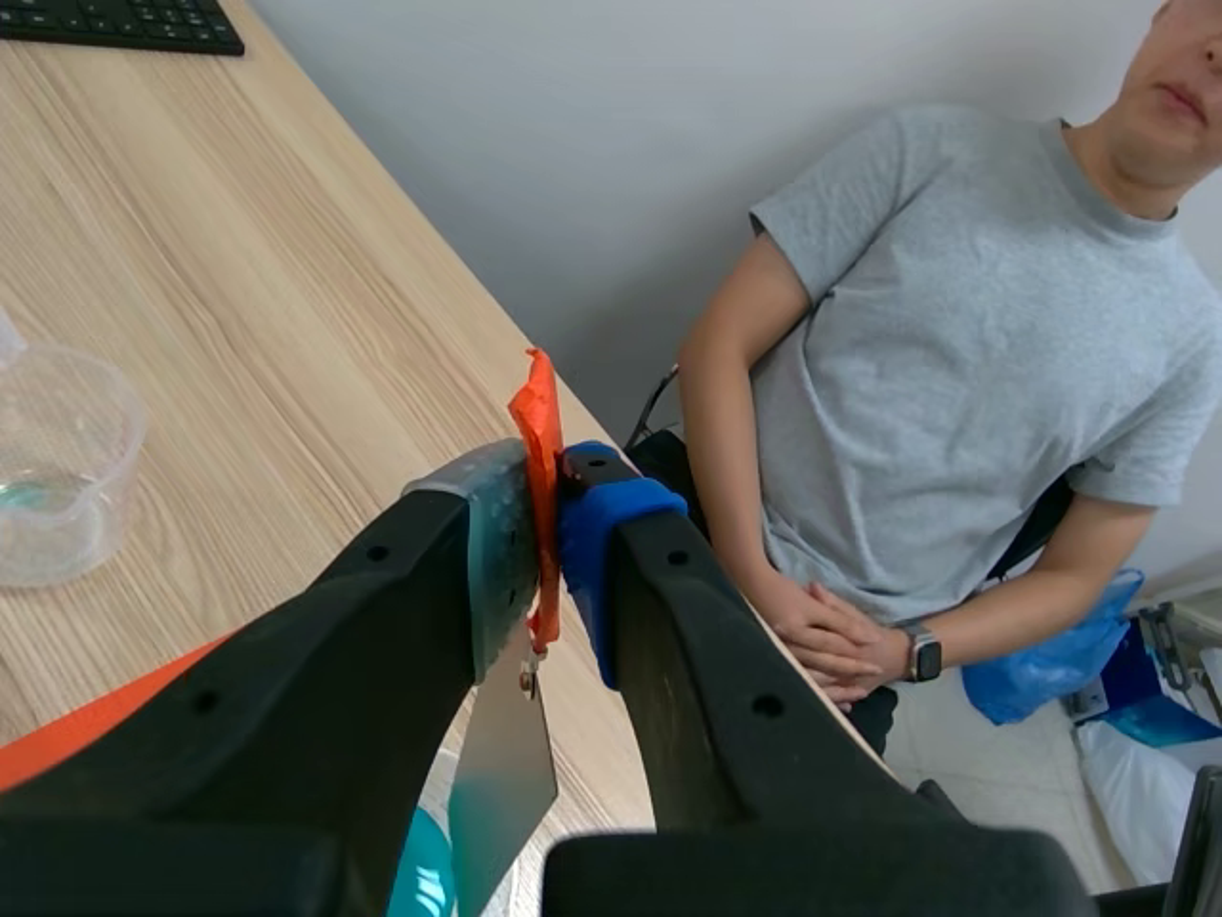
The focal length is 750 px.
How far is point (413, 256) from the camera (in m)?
0.62
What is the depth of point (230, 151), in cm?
58.7
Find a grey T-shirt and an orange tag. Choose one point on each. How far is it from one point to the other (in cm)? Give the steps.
Grey T-shirt: pixel (1007, 333), depth ≈ 74.4 cm
Orange tag: pixel (531, 419), depth ≈ 12.0 cm
Difference in the image plane ≈ 41.7 cm
Depth difference = 74.4 - 12.0 = 62.4 cm
Straight-line distance = √(difference in the image plane² + depth difference²) = √(41.7² + 62.4²) = 75.1 cm
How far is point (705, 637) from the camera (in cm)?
7.6
